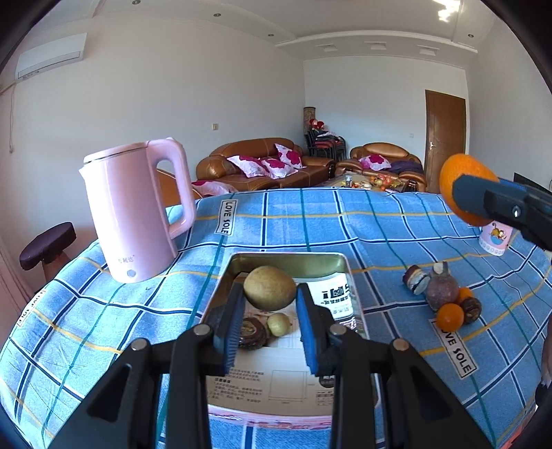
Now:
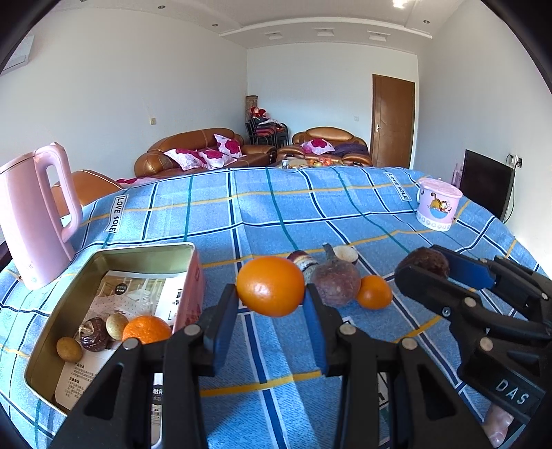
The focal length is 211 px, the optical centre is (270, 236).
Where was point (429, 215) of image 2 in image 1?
[489, 241]
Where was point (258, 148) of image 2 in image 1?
[318, 160]
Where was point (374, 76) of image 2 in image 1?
[427, 92]
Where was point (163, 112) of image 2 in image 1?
[225, 119]
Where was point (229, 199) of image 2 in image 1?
[340, 215]
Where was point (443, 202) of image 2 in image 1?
[501, 231]
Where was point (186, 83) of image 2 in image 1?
[246, 92]
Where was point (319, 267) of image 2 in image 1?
[436, 277]
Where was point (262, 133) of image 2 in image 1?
[320, 145]
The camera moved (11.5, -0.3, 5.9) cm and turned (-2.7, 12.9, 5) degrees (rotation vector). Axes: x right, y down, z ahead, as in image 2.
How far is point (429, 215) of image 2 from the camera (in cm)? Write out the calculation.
Same point in image 1: (489, 241)
Lens distortion: too large to triangulate
Depth ≈ 32.5 cm
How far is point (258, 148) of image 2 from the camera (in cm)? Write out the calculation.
Same point in image 1: (318, 160)
Lens distortion: too large to triangulate
Depth ≈ 329.4 cm
